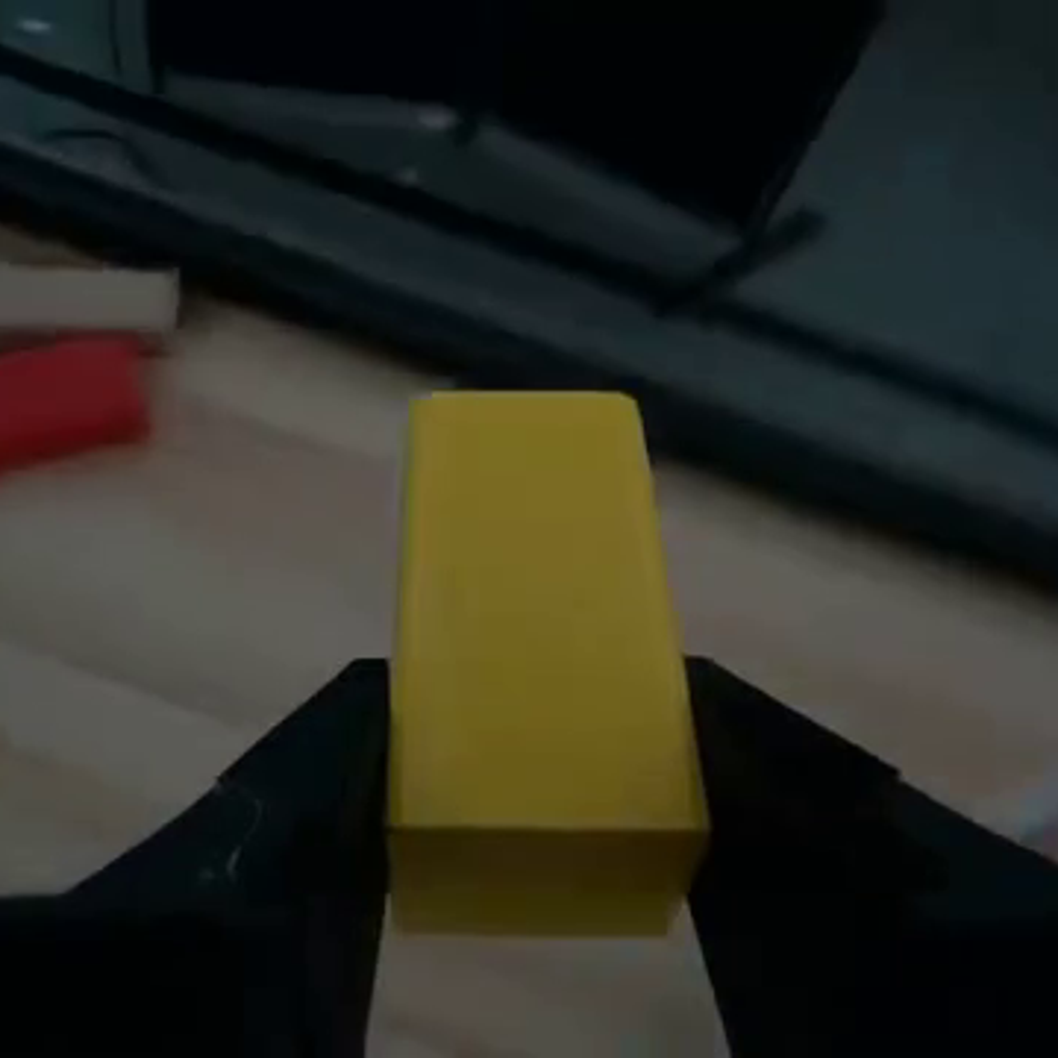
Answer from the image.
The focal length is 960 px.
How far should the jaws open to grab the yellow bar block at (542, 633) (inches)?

Approx. 1.1 inches

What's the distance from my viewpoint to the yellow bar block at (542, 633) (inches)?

Approx. 3.8 inches

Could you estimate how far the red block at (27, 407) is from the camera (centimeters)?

Approx. 27.6 centimeters

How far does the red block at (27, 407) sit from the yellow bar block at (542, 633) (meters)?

Approx. 0.225 meters

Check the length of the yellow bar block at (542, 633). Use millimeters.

Approx. 64 millimeters

